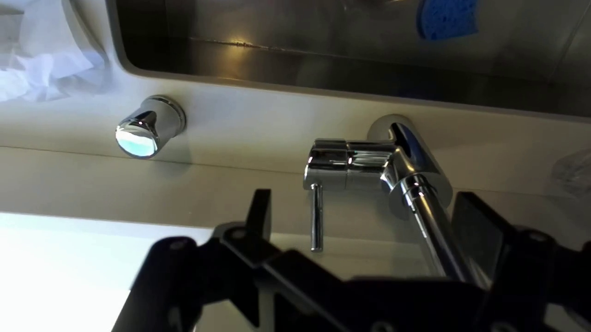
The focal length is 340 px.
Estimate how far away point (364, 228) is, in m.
0.331
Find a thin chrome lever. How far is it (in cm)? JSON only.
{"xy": [316, 218], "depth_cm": 28.4}
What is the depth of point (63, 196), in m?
0.325
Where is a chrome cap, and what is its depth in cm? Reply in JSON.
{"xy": [152, 127], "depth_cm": 30.7}
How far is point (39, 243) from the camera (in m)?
0.342
